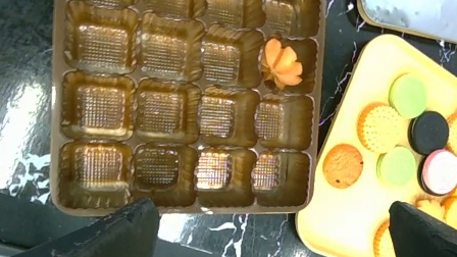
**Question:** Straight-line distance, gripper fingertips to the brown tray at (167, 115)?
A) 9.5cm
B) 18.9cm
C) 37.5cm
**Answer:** B

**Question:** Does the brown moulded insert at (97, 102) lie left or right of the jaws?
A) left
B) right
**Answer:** A

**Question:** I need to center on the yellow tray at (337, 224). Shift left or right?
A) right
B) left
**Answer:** A

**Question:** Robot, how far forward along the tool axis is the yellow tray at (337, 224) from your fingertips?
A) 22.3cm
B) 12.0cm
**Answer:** B

